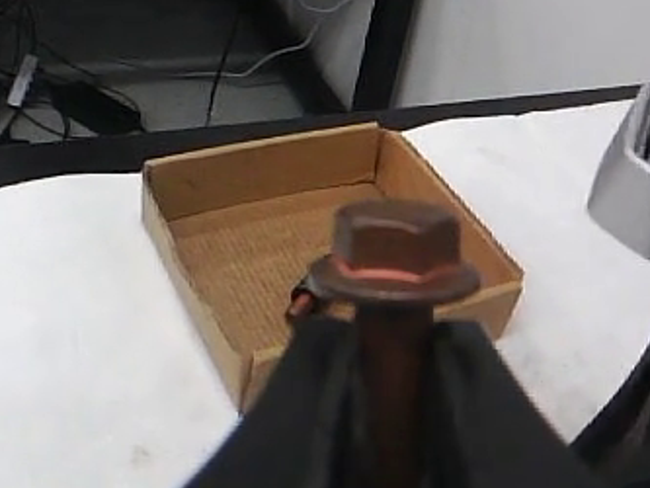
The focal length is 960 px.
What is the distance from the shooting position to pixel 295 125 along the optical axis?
2.140ft

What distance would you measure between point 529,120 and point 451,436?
0.632 m

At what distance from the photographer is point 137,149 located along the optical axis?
60.0 cm

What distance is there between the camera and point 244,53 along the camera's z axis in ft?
6.919

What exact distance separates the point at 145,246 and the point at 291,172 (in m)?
0.100

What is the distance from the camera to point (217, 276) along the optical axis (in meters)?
0.523

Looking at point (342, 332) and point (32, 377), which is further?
point (32, 377)

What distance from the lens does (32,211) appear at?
54.1 cm

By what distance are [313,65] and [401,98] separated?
31.1 cm

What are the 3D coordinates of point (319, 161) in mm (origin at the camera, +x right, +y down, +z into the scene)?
(-4, -50, 583)

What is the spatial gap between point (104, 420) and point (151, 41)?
1.749m

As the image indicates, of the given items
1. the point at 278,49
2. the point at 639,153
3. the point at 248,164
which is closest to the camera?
the point at 639,153

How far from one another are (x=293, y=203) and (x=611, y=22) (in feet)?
2.445

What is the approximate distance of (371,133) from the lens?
0.591 metres

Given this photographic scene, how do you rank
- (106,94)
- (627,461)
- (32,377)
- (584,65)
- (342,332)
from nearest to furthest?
(342,332) < (627,461) < (32,377) < (584,65) < (106,94)

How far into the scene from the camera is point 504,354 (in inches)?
20.13

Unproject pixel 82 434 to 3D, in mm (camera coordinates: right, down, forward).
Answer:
(-103, 80, 436)

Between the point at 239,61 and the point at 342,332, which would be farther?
the point at 239,61

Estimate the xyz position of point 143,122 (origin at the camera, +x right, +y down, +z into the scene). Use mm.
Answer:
(-346, -233, 1846)

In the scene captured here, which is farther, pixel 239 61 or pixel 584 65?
pixel 239 61

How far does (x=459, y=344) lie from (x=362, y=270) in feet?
0.045

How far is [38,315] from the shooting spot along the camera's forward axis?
1.593 ft

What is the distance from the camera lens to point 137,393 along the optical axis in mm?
457
